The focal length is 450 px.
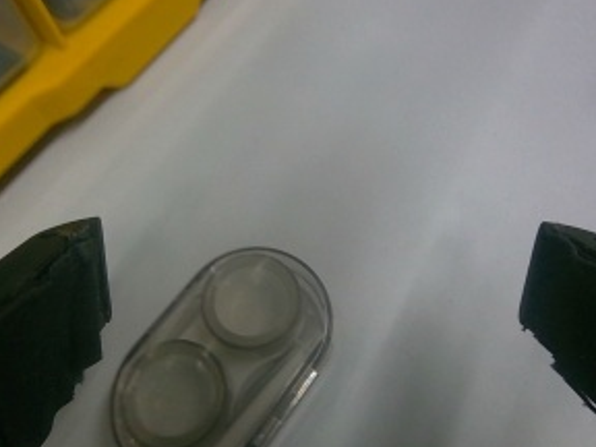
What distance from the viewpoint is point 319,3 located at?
0.198 meters

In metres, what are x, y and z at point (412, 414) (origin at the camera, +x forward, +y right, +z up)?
(0.119, 0.030, -0.050)

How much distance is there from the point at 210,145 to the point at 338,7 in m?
0.089

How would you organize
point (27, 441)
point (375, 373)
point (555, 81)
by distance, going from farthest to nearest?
point (555, 81) > point (375, 373) > point (27, 441)

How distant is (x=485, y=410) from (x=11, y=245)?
155mm

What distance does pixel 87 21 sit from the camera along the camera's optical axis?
161mm

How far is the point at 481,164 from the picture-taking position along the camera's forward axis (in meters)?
0.155

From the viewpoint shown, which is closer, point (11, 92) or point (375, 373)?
point (375, 373)

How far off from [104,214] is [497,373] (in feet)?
0.432

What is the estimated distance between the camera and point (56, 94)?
0.500 feet

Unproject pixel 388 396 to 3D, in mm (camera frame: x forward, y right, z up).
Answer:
(122, 24, -46)

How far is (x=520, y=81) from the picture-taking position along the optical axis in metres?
0.172

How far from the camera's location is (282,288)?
11.8cm

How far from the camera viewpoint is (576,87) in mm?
169

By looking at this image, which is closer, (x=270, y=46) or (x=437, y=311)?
(x=437, y=311)

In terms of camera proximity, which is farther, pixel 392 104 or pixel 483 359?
pixel 392 104

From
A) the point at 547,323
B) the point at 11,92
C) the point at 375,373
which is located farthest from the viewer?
the point at 11,92

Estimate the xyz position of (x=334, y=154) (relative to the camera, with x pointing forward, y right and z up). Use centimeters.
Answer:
(16.0, 1.3, 2.4)

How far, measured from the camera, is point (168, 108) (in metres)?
0.173

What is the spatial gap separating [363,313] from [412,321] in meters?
0.014

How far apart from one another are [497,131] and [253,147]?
0.283 feet

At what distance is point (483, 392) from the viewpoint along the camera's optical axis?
0.399ft

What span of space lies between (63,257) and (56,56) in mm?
112
